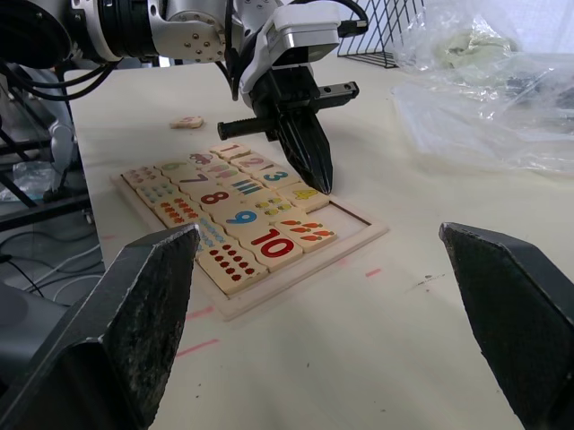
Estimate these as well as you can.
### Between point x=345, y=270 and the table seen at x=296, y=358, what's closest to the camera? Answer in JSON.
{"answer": "table seen at x=296, y=358"}

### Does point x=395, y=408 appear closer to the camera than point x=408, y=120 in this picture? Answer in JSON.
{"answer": true}

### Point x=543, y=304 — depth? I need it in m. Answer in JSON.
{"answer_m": 0.062}

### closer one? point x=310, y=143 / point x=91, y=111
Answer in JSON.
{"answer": "point x=310, y=143"}

